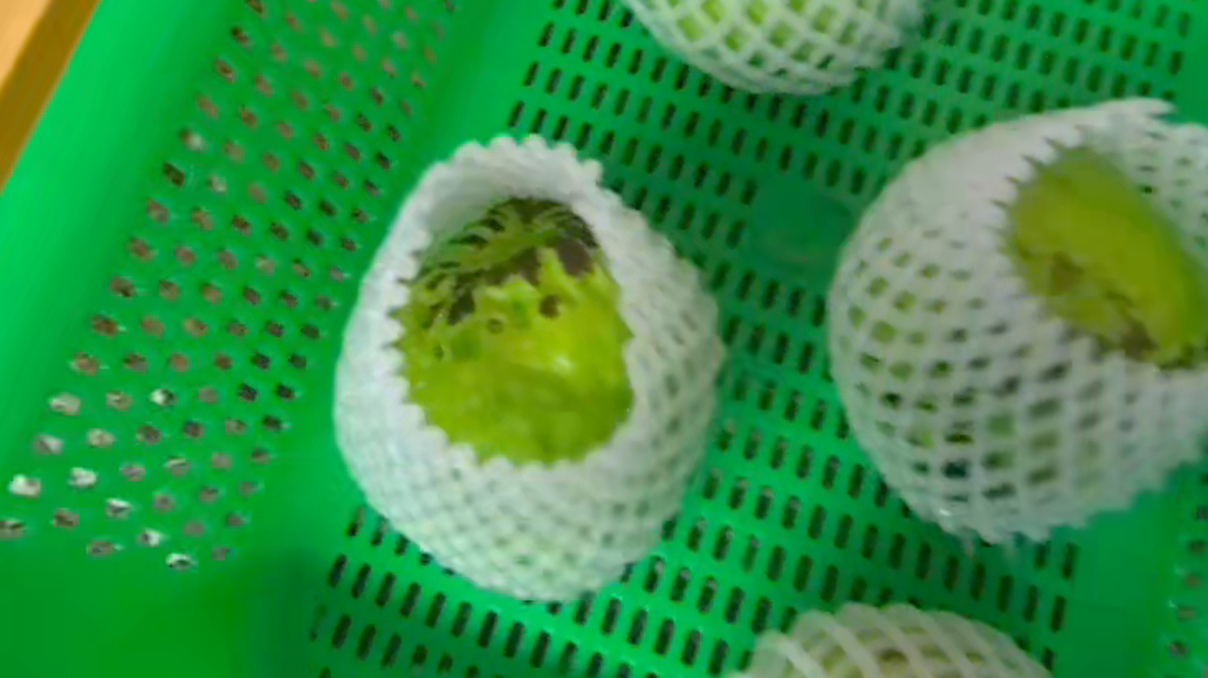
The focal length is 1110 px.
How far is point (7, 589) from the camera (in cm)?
19.5
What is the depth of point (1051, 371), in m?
0.20
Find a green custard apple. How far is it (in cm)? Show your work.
Pixel: (508, 329)
Endpoints: (481, 215), (544, 464)
Span in pixels = √((544 − 481)² + (464 − 215)²) = 257 px
Real span ≈ 4.5 cm
Depth = focal length × real span / span in pixels = 1110 × 4.5 / 257 = 19.4 cm
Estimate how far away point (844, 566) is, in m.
0.26
